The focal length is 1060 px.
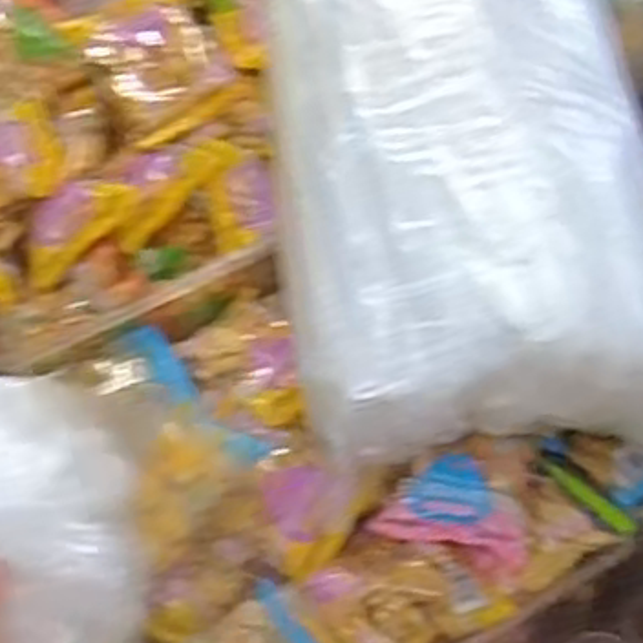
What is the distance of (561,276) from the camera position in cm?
55.0

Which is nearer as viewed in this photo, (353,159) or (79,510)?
(79,510)

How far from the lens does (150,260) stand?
28.89 inches

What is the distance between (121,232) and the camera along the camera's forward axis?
0.716 m

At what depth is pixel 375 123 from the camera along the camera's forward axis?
61.4 cm

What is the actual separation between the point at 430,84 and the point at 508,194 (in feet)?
0.278

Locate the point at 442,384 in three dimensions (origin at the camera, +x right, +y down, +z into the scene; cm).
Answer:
(6.4, 3.3, 55.3)

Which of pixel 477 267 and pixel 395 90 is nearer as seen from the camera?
pixel 477 267

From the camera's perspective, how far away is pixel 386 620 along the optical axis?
0.546 meters

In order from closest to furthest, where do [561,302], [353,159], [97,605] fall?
1. [97,605]
2. [561,302]
3. [353,159]

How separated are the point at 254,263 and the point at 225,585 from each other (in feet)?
0.757

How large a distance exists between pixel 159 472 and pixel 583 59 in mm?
346

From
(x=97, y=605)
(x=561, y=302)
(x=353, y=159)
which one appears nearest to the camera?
(x=97, y=605)

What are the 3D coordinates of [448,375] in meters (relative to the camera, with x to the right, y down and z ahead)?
(0.066, 0.029, 0.552)

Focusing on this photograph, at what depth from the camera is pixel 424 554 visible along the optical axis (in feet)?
1.870

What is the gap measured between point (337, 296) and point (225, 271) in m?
0.173

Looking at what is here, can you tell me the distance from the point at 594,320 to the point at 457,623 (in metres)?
0.177

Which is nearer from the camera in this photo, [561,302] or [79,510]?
[79,510]

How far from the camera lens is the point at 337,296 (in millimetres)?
571

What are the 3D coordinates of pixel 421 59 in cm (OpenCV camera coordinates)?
(5.7, -14.7, 61.7)

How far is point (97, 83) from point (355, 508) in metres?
0.364

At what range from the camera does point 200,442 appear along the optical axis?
597 millimetres

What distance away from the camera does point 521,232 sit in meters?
0.559
